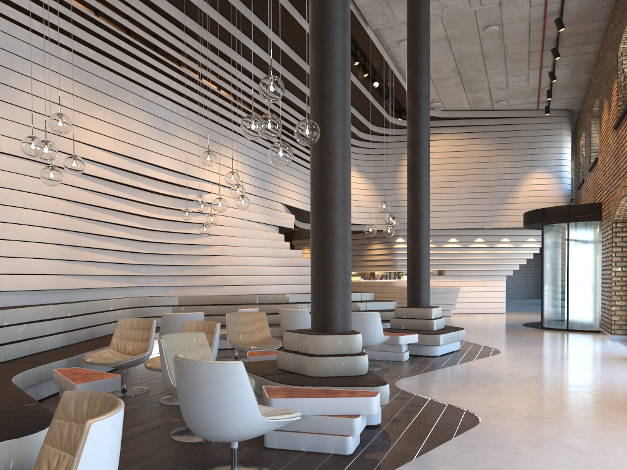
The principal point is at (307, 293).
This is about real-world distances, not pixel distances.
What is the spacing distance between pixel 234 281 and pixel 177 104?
315cm

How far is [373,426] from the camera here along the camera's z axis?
4.36 meters

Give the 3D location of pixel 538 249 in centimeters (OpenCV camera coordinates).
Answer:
(749, -141, 1749)

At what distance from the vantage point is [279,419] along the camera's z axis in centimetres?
303

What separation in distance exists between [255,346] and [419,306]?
3.44 m

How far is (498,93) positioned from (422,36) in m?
6.72

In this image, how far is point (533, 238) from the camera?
17287mm

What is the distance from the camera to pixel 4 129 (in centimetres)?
562

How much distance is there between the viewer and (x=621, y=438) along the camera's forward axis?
3975 mm

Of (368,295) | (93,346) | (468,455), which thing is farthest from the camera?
(368,295)

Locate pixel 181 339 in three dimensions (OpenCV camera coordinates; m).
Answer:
(-1.02, 0.37, 4.38)

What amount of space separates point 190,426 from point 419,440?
1802 mm

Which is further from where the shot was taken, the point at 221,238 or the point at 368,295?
the point at 368,295

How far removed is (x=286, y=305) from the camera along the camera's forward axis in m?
9.96

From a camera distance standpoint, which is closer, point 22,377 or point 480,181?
point 22,377

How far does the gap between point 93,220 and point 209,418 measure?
518cm

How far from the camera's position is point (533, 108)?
1576 cm

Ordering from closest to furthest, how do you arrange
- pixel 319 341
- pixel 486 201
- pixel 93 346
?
pixel 319 341 → pixel 93 346 → pixel 486 201

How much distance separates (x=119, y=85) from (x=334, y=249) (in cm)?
438

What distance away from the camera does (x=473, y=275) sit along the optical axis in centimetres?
1777

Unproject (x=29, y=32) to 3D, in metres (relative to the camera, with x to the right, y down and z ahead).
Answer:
(-3.04, -2.85, 5.91)

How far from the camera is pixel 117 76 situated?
718 centimetres
